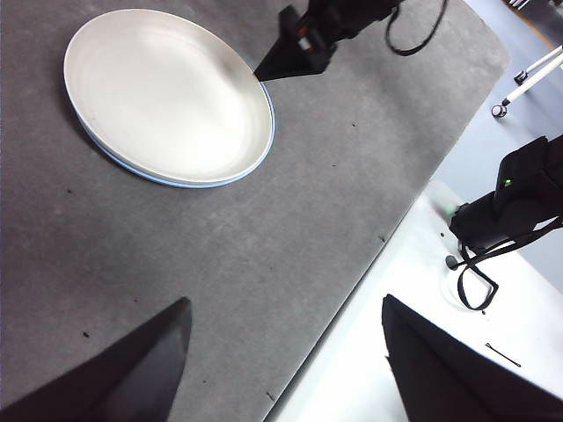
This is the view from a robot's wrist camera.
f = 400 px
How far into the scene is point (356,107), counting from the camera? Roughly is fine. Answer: Estimated at 55 cm.
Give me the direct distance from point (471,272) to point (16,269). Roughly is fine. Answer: roughly 50 cm
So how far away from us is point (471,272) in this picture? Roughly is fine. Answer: About 52 cm from the camera.
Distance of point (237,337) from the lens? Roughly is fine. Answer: Approximately 36 cm.
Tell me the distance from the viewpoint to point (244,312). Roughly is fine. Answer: That's 37 cm.
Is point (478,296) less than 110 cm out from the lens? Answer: Yes
